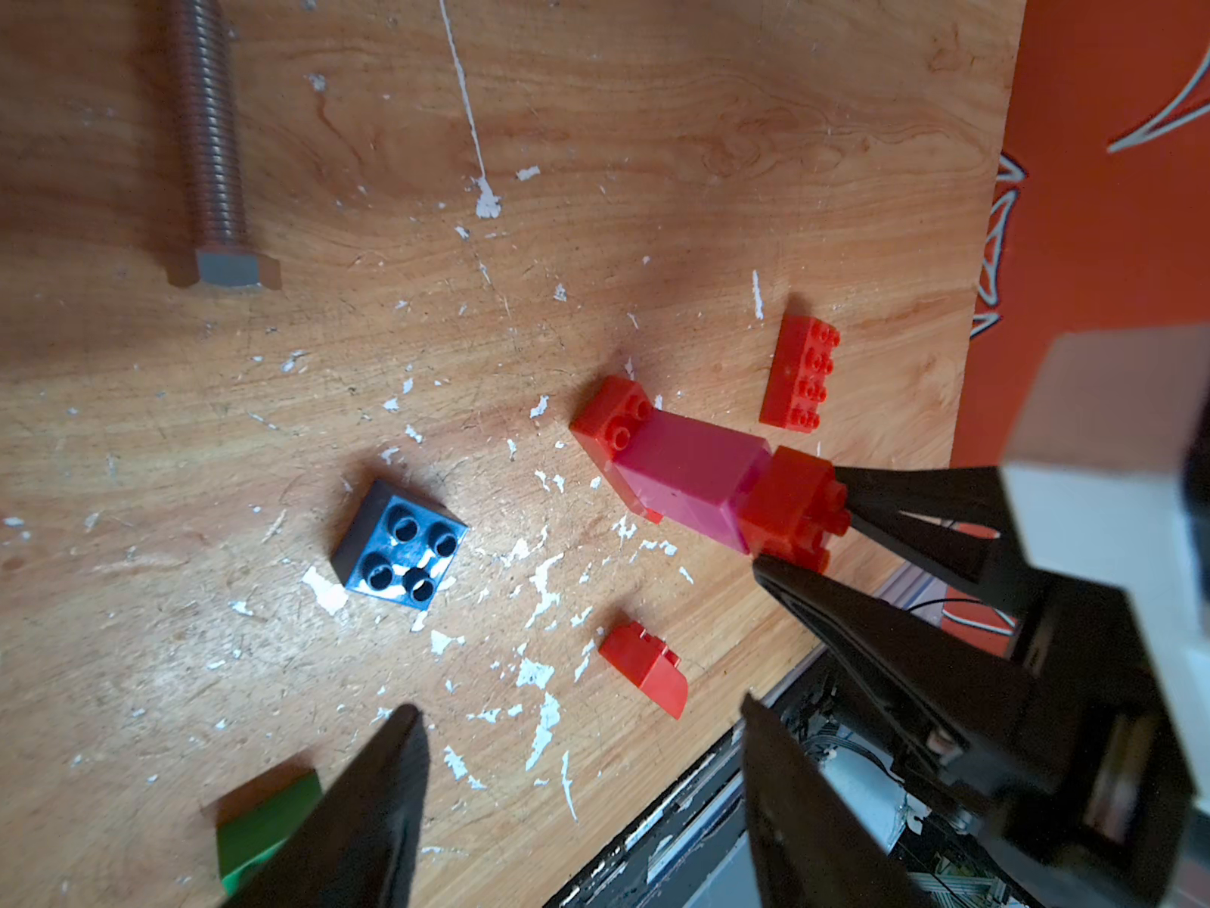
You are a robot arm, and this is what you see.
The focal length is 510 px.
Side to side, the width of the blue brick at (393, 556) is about 3.5 centimetres.
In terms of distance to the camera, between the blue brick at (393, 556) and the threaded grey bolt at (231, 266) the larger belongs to the blue brick.
